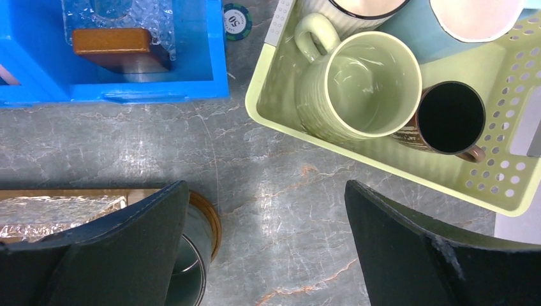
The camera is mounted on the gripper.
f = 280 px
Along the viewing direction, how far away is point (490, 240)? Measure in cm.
Roughly 7.0cm from the viewpoint.

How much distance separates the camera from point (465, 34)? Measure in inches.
It's roughly 8.5in from the lens.

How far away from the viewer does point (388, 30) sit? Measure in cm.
26.4cm or so.

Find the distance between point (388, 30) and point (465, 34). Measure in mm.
67mm or so.

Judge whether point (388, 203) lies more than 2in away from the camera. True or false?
True

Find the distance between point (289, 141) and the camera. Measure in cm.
The camera is 32.2cm from point (289, 141).

